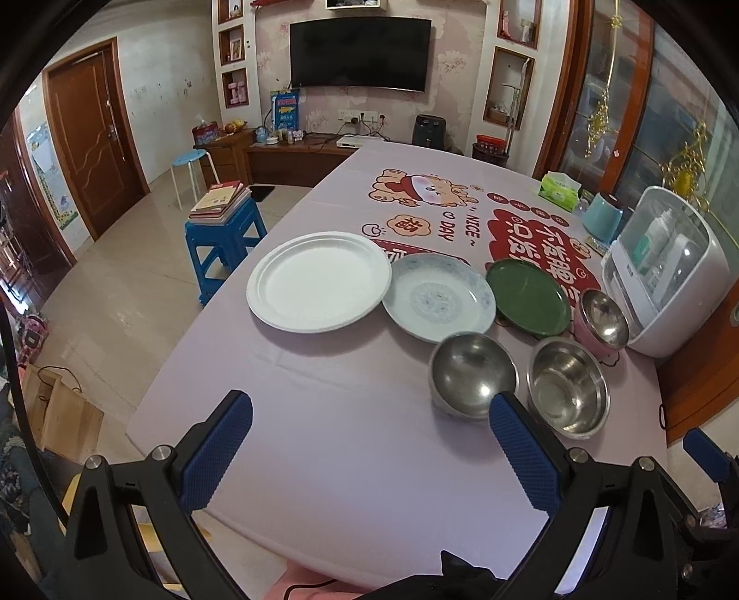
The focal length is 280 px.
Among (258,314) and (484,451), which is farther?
(258,314)

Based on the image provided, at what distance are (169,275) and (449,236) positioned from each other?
1739 millimetres

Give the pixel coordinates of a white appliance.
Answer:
[665,268]

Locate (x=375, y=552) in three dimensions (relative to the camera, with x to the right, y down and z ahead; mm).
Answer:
(7, 250, 219)

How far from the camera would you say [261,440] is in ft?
0.961

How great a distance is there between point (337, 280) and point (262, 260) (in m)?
0.139

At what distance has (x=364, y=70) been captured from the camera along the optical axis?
1.541 metres

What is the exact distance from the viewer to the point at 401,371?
361mm

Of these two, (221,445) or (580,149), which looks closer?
(221,445)

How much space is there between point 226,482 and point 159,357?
4.157 ft

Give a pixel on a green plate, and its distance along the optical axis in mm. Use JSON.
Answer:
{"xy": [529, 296], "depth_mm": 448}

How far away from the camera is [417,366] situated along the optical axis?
367 mm

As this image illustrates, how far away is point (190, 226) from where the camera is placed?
1010 mm

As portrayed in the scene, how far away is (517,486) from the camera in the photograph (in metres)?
0.261

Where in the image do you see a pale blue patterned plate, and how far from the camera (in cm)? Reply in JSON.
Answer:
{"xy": [439, 298], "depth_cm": 43.6}

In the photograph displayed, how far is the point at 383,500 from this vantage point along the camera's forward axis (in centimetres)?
25.9

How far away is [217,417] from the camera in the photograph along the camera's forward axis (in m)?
0.082

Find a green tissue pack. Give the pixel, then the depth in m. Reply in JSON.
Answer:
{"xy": [560, 190], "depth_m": 0.688}

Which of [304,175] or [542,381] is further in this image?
[304,175]

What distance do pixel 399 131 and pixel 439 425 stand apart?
7.366ft

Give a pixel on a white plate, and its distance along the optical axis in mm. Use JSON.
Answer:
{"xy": [319, 282], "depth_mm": 455}

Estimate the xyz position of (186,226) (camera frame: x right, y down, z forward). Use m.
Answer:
(-0.788, -0.377, 1.012)

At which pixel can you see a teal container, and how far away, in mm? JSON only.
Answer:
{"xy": [601, 217], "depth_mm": 582}
